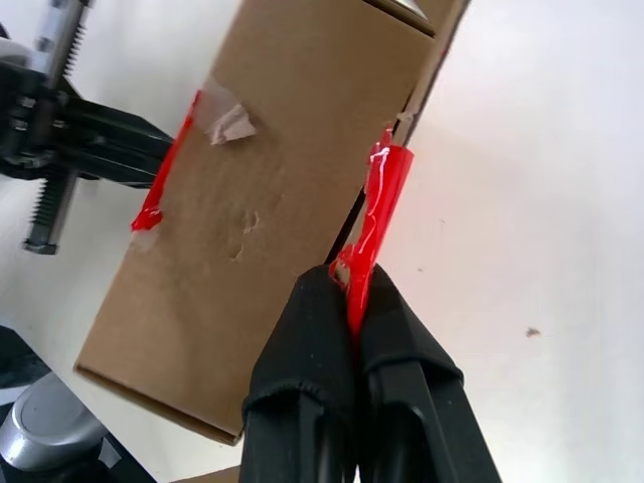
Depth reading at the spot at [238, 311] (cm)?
11.7 centimetres
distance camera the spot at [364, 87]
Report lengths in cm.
11.6 centimetres
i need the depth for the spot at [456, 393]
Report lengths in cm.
6.1 centimetres
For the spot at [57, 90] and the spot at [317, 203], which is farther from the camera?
The spot at [57, 90]
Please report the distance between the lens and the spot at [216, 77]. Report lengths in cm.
11.9 centimetres
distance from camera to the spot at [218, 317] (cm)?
11.7 centimetres
